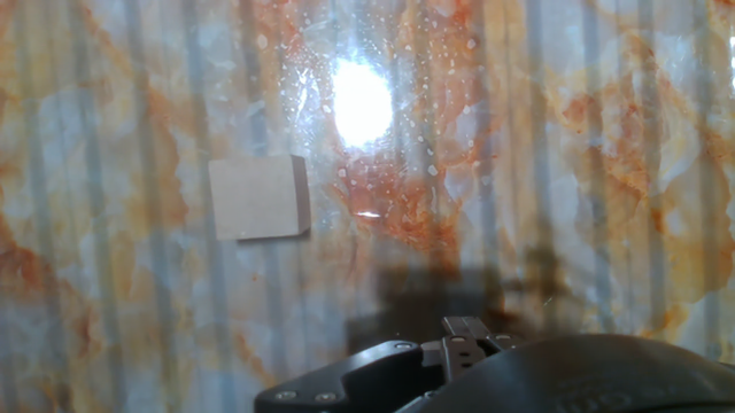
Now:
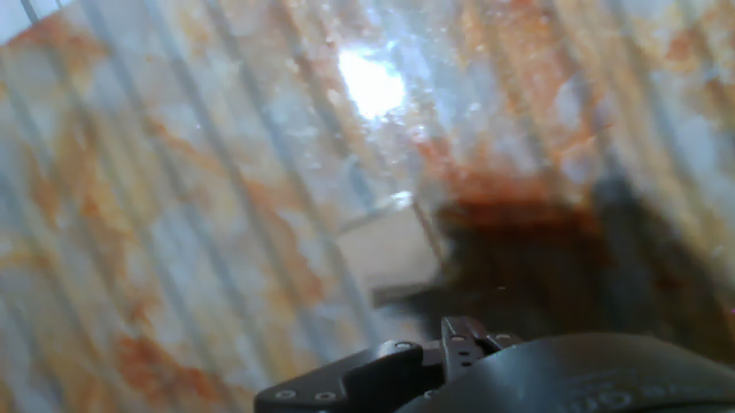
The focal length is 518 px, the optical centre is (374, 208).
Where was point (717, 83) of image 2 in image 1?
[598, 151]
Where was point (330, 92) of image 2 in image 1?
[260, 36]
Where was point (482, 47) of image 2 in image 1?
[411, 48]
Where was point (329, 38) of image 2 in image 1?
out of view
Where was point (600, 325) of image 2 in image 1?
[432, 335]
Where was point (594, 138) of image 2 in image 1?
[479, 163]
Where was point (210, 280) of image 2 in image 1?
[79, 171]
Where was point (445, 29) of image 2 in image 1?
[383, 19]
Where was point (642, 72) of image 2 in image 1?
[538, 121]
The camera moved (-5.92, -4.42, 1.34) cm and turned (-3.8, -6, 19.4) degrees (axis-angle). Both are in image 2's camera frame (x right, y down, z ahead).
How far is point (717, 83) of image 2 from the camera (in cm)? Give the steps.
Match in image 1: (598, 151)
Lens distortion: small
Without the rotation = (598, 151) rotated by (3.8, 6, -19.4) degrees = (628, 27)
Shift in x = 628 - 717 = -89 px
Pixels from centre = 628 - 374 = 254 px
Depth = (focal length * move right - pixels from centre * move ahead) / shift = (518 * (-5.92) - 254 * 1.34) / (-89) = (-3066.56 - 340.36) / (-89) = -3406.92 / (-89) = 38.3 cm
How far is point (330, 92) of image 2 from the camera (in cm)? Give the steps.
Match in image 1: (260, 36)
Lens distortion: small
Without the rotation = (260, 36) rotated by (3.8, 6, -19.4) degrees = (257, 41)
Shift in x = 257 - 330 = -73 px
Pixels from centre = 257 - 374 = -117 px
Depth = (focal length * move right - pixels from centre * move ahead) / shift = (518 * (-5.92) - (-117) * 1.34) / (-73) = (-3066.56 - (-156.78)) / (-73) = -2909.78 / (-73) = 39.9 cm
